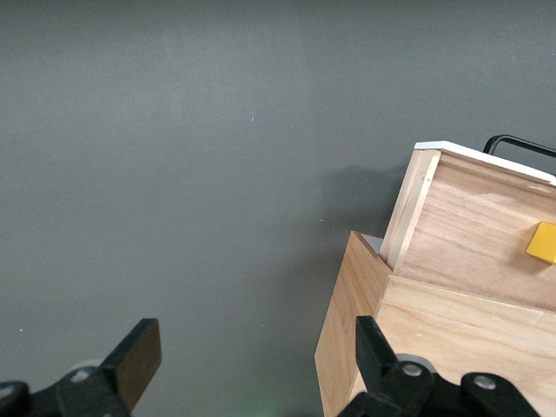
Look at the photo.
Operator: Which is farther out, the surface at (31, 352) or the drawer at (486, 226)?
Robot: the surface at (31, 352)
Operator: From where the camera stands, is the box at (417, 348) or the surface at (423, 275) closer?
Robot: the box at (417, 348)
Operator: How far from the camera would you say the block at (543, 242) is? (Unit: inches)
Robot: ~17.7 in
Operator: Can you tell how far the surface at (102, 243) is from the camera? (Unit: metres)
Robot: ~0.595 m
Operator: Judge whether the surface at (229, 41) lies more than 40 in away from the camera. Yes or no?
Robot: no
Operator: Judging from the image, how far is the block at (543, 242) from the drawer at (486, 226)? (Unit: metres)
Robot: ~0.075 m
